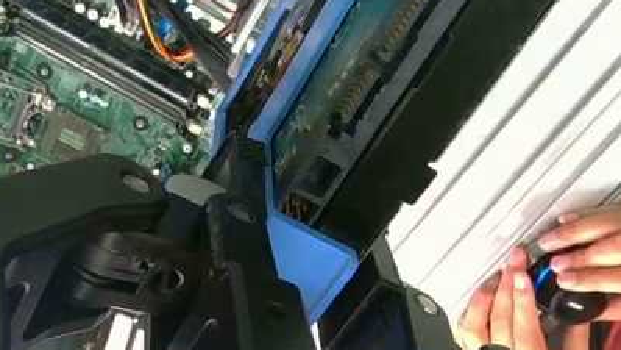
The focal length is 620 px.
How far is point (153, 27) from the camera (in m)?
0.383
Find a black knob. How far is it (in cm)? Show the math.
Location: (567, 307)
Edges: (529, 268), (594, 318)
Apparent size = √((594 − 529)² + (318 − 268)²) = 82 px
Physical size ≈ 6.3 cm
Depth = focal length × physical size ÷ apparent size = 620 × 6.3 ÷ 82 = 47.6 cm
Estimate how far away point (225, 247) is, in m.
0.110
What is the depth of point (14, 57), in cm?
43.4
